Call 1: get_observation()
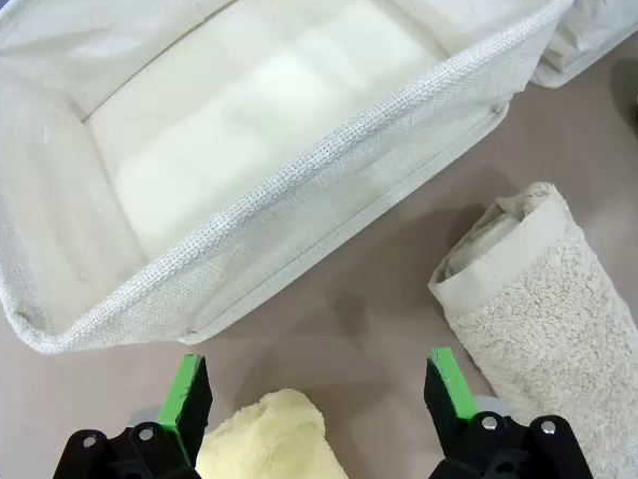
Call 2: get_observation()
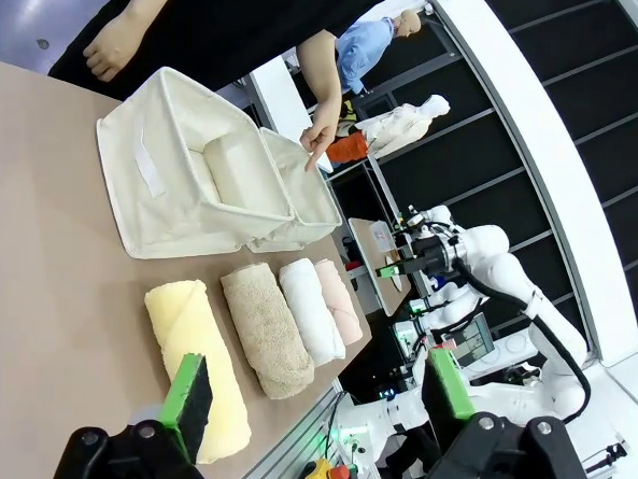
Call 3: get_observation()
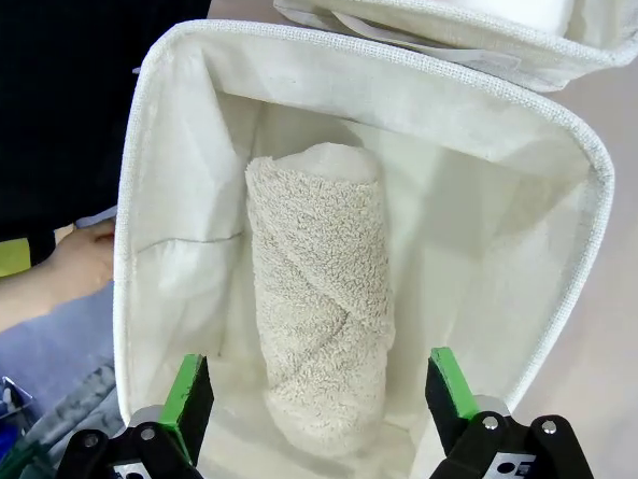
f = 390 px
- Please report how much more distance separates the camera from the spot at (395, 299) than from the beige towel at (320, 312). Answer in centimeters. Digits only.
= 6.2
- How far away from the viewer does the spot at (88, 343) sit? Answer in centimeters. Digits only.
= 157.0
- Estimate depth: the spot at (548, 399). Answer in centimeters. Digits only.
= 27.8
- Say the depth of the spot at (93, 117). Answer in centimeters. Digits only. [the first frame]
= 27.8
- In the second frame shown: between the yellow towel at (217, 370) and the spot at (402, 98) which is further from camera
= spot at (402, 98)
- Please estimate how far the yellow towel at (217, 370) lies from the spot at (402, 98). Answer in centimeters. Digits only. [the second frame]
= 428.5
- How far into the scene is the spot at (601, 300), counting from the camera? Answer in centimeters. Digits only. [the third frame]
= 24.6
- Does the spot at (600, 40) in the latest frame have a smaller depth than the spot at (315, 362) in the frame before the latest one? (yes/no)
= yes
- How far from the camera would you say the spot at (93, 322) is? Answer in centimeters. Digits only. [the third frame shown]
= 152.3
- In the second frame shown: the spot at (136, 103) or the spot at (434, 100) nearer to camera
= spot at (136, 103)
